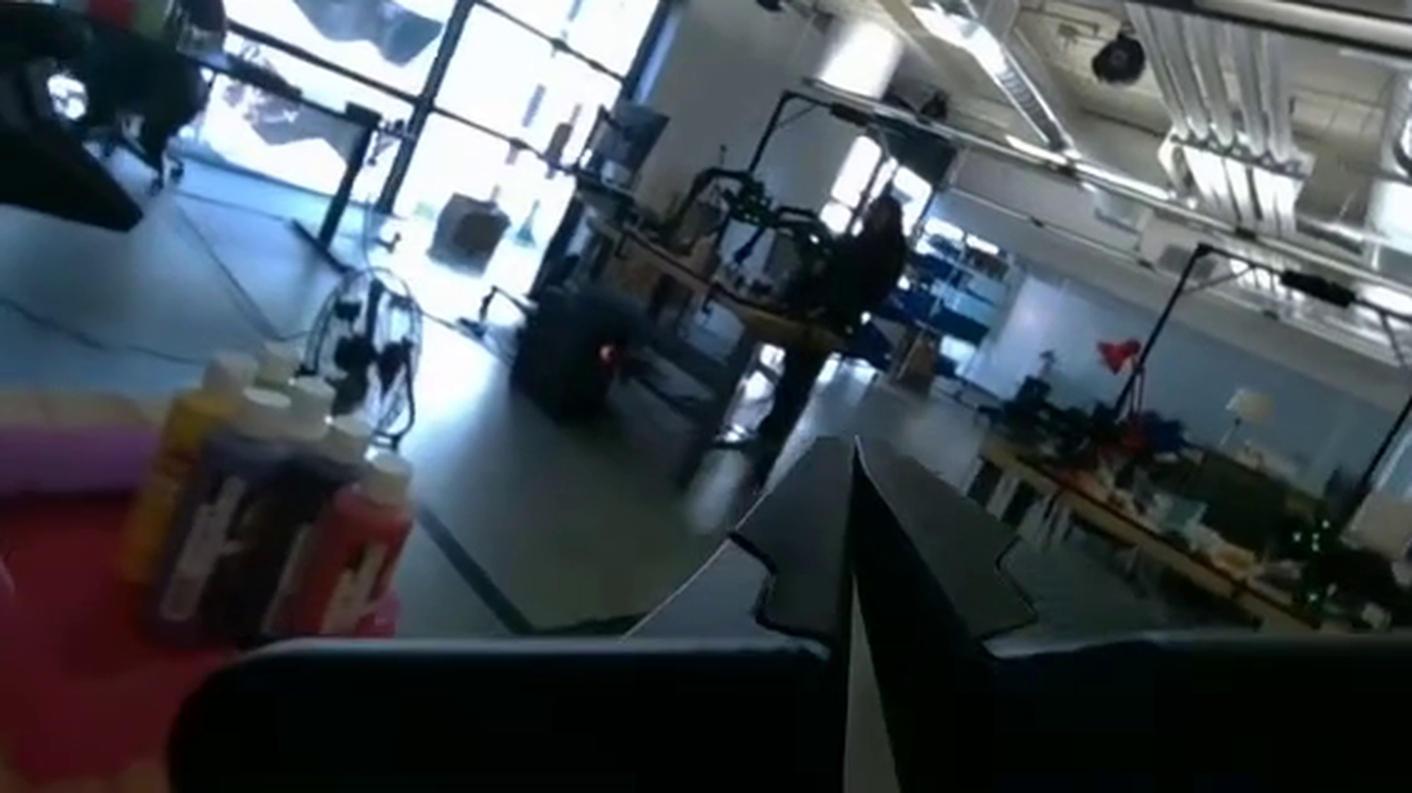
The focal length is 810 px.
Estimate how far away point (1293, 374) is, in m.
4.53
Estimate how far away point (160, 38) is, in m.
3.30
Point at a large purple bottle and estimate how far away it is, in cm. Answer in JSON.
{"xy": [244, 446], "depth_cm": 49.3}
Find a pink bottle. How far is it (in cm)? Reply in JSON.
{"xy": [366, 523], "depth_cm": 48.6}
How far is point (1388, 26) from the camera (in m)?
2.16
